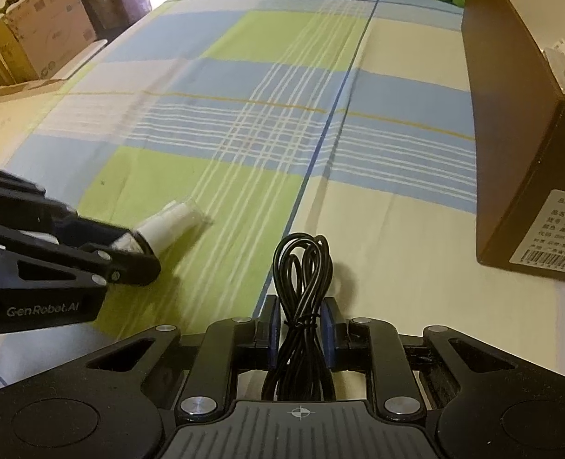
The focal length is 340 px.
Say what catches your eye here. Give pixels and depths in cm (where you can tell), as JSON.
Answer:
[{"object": "open brown box", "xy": [548, 142], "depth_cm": 10.1}, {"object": "coiled black cable", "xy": [301, 272]}, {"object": "bottle", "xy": [166, 223], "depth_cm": 20.8}]

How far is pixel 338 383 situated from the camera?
0.143m

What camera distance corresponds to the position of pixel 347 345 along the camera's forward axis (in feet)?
0.314

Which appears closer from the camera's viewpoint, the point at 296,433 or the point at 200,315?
the point at 296,433

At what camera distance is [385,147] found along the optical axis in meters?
0.244

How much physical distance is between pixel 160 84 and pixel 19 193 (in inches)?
9.17

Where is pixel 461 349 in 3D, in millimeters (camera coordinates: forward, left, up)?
(77, -46, -31)

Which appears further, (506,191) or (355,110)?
(355,110)

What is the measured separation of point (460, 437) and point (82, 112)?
42.4 cm

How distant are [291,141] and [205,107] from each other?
98 mm

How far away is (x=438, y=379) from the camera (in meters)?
0.072

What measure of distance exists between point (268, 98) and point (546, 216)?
243mm

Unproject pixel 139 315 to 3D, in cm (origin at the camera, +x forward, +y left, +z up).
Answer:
(19.4, 8.7, -5.2)

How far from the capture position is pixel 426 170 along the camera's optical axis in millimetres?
226

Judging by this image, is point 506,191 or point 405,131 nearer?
point 506,191

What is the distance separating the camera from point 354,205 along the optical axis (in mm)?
219

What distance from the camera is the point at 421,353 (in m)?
0.083

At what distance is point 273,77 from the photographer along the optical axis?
12.44 inches
